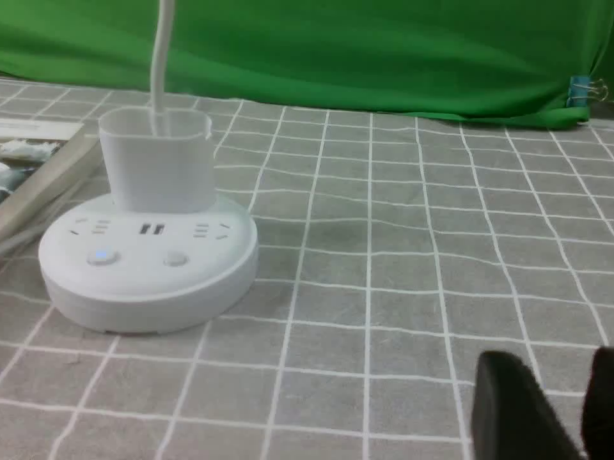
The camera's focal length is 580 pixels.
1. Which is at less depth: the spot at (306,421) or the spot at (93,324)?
the spot at (306,421)
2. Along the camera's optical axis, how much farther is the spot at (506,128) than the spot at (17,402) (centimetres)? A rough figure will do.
32 cm
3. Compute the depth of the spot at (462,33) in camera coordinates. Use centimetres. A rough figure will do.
57 cm
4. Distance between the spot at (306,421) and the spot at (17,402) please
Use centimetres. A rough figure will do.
14 cm
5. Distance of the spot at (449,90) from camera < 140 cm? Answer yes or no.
yes
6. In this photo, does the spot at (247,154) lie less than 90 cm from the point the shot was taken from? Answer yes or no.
yes
